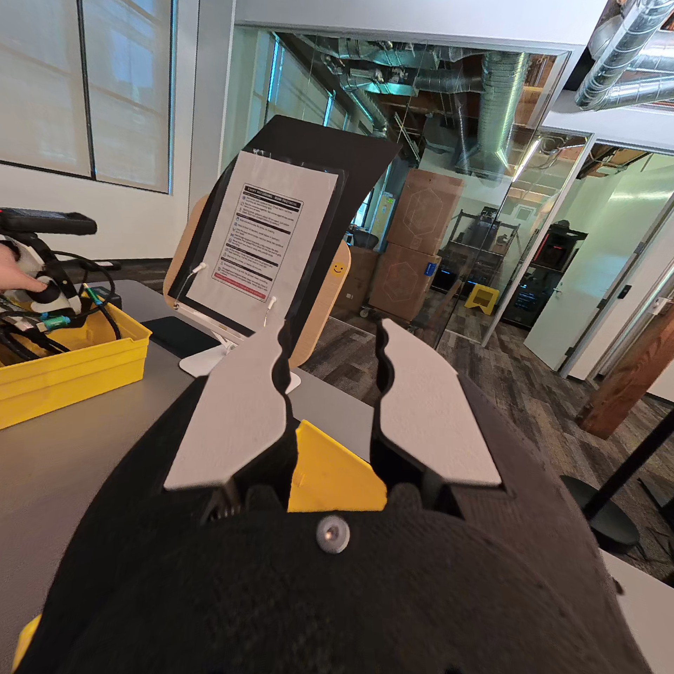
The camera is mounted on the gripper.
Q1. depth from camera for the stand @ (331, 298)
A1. 0.45 metres

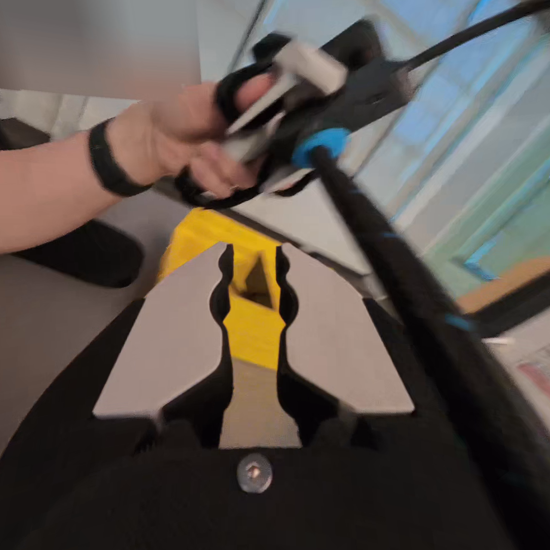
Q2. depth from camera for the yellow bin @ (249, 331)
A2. 0.38 metres

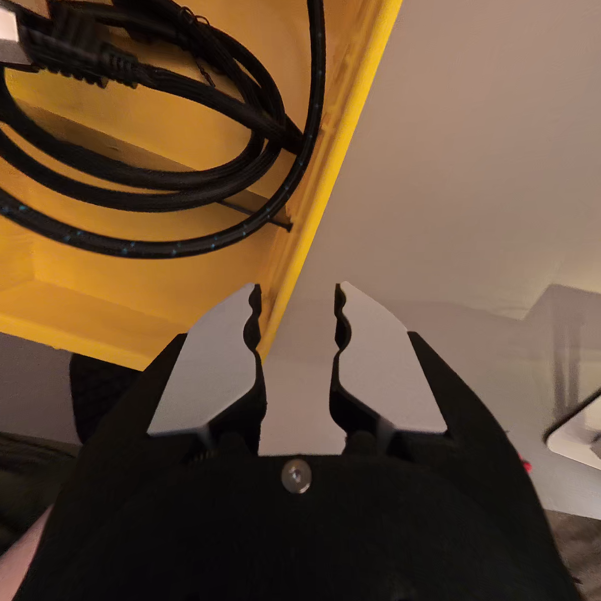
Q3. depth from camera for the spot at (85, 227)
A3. 0.20 metres

